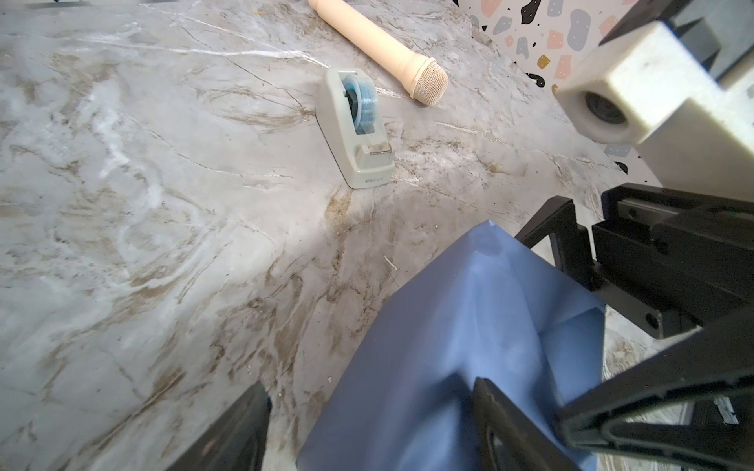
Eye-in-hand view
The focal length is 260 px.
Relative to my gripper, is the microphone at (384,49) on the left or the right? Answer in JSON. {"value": "right"}
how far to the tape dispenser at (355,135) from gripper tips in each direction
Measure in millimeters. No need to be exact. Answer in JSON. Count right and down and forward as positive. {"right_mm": -13, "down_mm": -64, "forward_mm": 228}
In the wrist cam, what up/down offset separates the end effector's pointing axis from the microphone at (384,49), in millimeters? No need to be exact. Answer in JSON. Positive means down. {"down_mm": -153}
